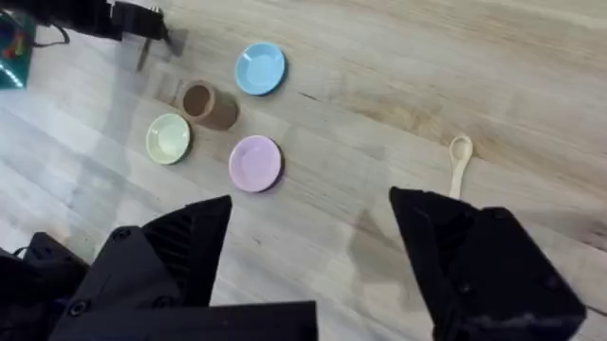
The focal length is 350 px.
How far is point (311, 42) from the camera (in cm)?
48.8
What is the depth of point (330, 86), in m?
0.470
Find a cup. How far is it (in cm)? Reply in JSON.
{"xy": [206, 102], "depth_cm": 49.0}
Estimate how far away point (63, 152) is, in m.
0.610
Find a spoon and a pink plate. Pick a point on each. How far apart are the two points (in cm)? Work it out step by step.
Spoon: pixel (458, 162), depth ~ 40.2 cm
Pink plate: pixel (253, 162), depth ~ 48.3 cm
Gap across the image ~ 25.0 cm
Depth gap = 48.3 - 40.2 = 8.1 cm
Total distance = sqrt(gap across the image**2 + depth gap**2) = sqrt(25.0**2 + 8.1**2) = 26.3 cm
